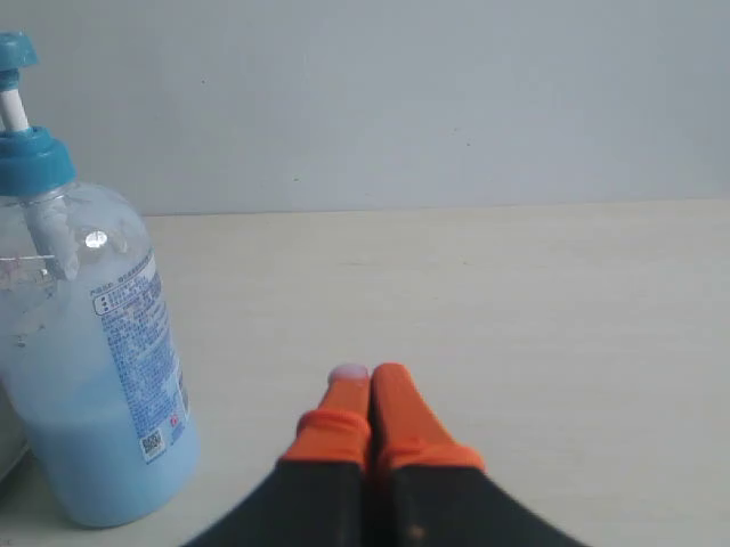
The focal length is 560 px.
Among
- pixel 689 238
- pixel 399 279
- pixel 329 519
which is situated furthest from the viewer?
pixel 689 238

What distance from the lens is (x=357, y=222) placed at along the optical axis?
68.1 cm

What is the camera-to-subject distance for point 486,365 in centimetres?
43.7

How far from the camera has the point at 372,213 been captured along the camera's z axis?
2.303 feet

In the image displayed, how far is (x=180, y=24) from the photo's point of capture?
0.611 metres

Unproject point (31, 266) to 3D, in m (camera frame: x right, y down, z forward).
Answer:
(-0.147, 0.006, 0.251)

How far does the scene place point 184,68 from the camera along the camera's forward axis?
63.5 centimetres

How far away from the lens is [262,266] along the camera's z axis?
23.40 inches

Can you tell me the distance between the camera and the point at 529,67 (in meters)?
0.617

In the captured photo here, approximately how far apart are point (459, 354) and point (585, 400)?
0.318 feet

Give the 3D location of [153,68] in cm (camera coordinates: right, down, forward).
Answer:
(-23.6, -20.5, 63.6)

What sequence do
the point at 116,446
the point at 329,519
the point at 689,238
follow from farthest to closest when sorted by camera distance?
the point at 689,238 > the point at 116,446 > the point at 329,519

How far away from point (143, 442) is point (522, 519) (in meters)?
0.289

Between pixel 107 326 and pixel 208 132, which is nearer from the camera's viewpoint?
pixel 107 326

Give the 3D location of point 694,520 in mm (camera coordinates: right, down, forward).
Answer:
(183, 149, 313)

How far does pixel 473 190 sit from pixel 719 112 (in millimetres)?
279

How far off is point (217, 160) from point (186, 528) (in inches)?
18.14

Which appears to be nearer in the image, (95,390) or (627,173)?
(95,390)

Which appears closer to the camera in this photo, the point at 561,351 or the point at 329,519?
the point at 329,519

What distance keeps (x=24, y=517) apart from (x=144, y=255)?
185 mm

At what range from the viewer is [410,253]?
604 mm

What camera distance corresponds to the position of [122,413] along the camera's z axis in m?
0.294

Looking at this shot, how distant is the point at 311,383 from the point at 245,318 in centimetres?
11.4
